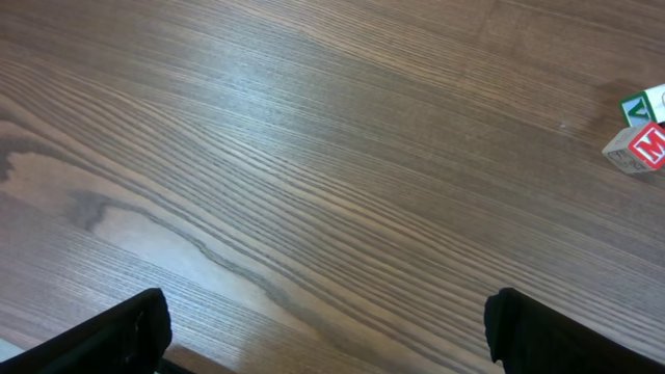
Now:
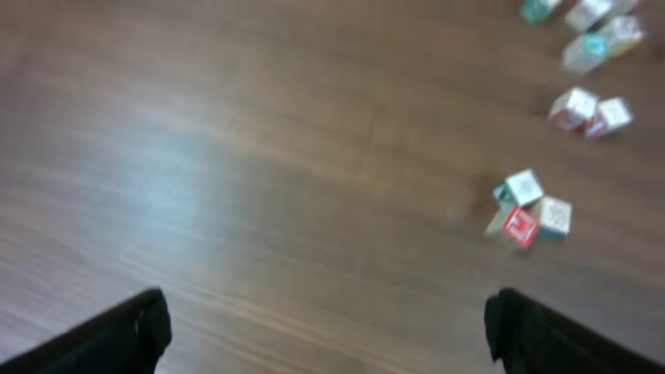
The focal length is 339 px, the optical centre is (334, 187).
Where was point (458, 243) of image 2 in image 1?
[568, 159]
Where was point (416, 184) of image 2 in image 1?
[527, 91]
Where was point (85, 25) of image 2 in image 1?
out of view
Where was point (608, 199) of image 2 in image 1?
out of view
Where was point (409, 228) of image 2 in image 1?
[513, 139]
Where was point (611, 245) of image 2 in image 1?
out of view
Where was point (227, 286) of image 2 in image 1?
[323, 182]
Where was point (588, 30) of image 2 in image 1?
out of view
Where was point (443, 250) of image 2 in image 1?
[548, 166]
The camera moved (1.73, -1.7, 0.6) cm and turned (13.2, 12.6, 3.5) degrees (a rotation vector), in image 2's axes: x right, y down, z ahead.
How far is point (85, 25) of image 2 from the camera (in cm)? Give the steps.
In image 1: out of view, so can't triangulate
Depth ≈ 36.8 cm
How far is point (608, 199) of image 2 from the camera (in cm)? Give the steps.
In image 1: out of view, so can't triangulate
Depth ≈ 36.6 cm
